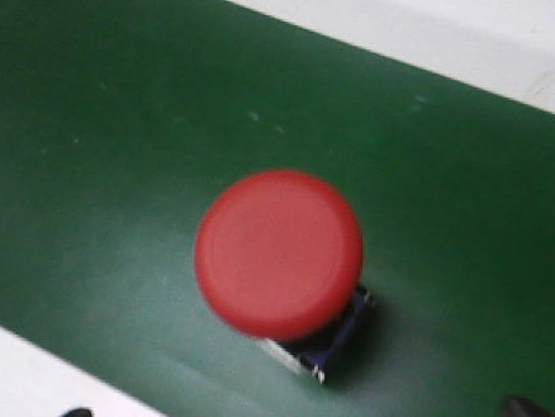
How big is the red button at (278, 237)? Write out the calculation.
Actual span ≈ 3.4 cm
Edges: (278, 170), (278, 339)
Span in the image = 339 - 170 = 169 px
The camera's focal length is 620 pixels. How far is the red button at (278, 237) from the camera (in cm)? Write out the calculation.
Distance from the camera = focal length * actual span / span in the image = 620 * 3.4 / 169 = 12.5 cm
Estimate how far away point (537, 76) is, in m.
0.297
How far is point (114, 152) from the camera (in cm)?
23.5
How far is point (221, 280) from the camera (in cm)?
12.2
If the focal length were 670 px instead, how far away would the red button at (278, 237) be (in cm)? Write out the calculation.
Distance from the camera = focal length * actual span / span in the image = 670 * 3.4 / 169 = 13.5 cm
